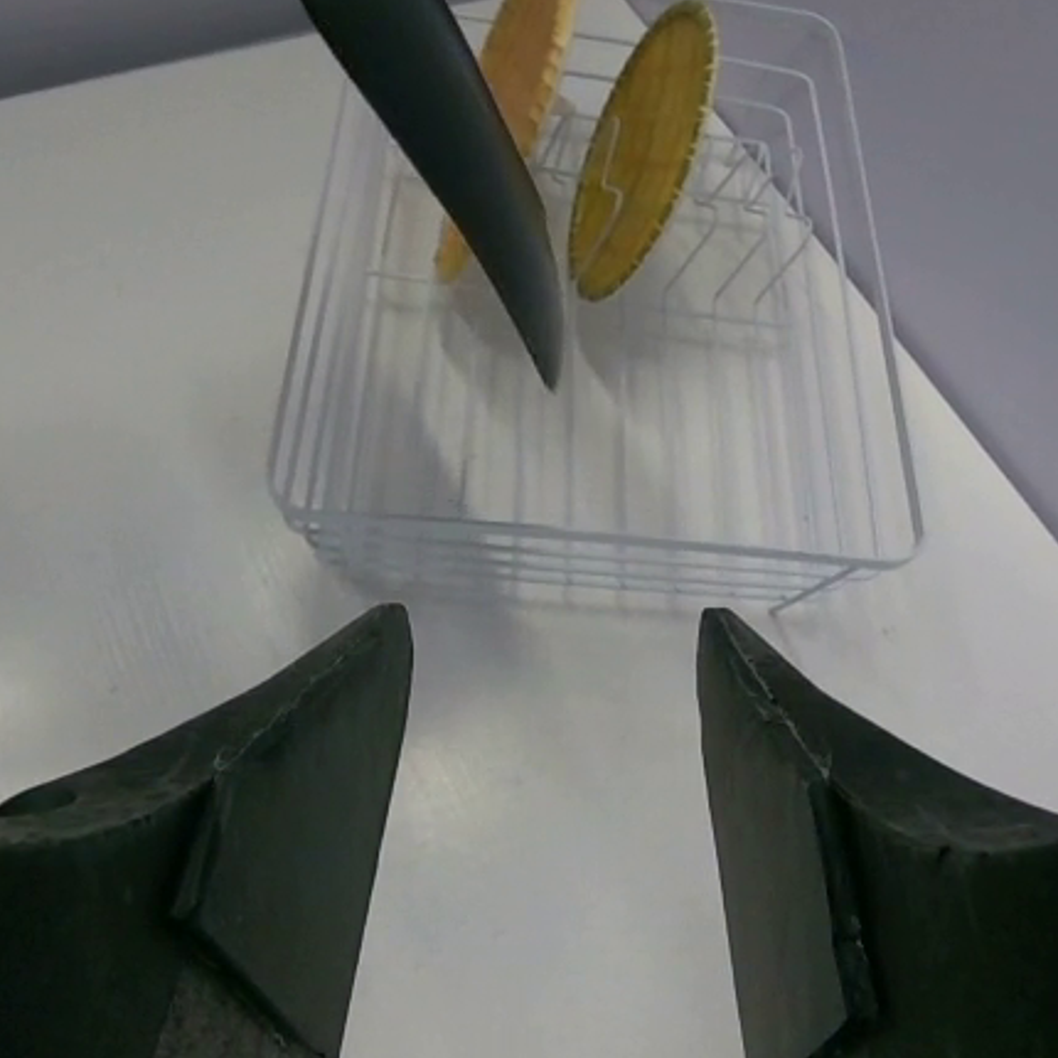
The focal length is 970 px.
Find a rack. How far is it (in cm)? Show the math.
Position in the image: (717, 451)
Endpoints: (287, 375), (882, 280)
Apparent size = sqrt((882 - 287)^2 + (375 - 280)^2) = 603 px
Actual size: about 40.6 cm
Distance from the camera = focal length * actual size / apparent size = 970 * 40.6 / 603 = 65.3 cm
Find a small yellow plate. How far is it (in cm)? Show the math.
Position in the image: (655, 111)
Endpoints: (592, 298), (691, 1)
Apparent size = sqrt((691 - 592)^2 + (298 - 1)^2) = 313 px
Actual size: about 17.5 cm
Distance from the camera = focal length * actual size / apparent size = 970 * 17.5 / 313 = 54.2 cm
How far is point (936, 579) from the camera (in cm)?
58.3
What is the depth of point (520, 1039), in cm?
43.1
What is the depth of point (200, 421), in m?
0.544
